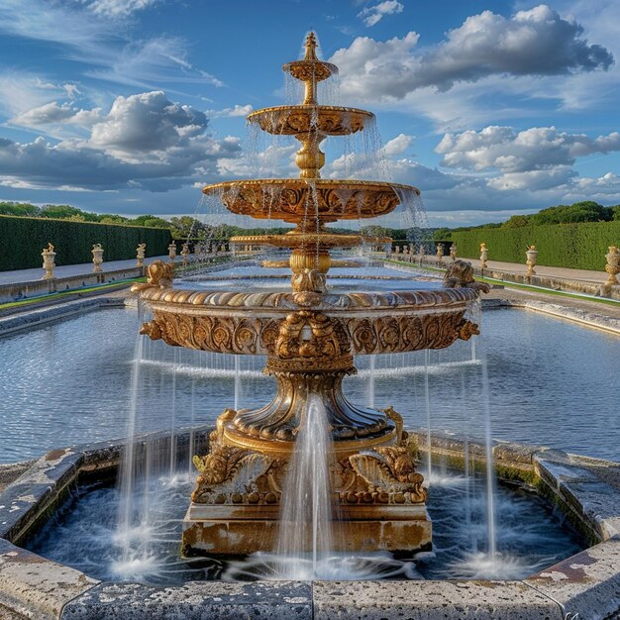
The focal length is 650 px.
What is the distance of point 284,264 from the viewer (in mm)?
6227

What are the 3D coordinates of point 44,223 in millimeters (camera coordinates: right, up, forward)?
(-15254, 4971, 37469)

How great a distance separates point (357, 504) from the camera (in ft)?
13.4

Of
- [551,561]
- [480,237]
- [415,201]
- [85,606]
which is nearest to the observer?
[85,606]

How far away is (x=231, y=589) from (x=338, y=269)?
9965 mm

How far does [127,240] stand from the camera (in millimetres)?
52969

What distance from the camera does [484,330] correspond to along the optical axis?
1503 centimetres

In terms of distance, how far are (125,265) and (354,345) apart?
43.4 metres

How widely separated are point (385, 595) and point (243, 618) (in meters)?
0.59

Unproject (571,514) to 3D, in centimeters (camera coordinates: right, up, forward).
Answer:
(172, -135, 430)

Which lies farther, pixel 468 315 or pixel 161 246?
pixel 161 246

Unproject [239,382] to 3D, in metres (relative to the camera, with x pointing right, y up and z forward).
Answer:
(-1.04, -1.07, 9.56)

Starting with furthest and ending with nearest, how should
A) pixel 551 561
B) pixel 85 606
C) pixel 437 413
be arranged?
pixel 437 413
pixel 551 561
pixel 85 606

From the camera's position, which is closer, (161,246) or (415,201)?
(415,201)

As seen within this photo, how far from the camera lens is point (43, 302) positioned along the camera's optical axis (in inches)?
726

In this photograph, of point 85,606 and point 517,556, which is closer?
point 85,606

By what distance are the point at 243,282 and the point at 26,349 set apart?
864 cm

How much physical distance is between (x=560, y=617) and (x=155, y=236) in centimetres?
6040

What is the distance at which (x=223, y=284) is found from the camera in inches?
195

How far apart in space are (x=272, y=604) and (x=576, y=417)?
5.84 m

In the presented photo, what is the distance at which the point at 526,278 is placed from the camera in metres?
27.4

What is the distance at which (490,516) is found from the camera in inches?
179

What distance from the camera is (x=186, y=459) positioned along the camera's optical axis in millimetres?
5805
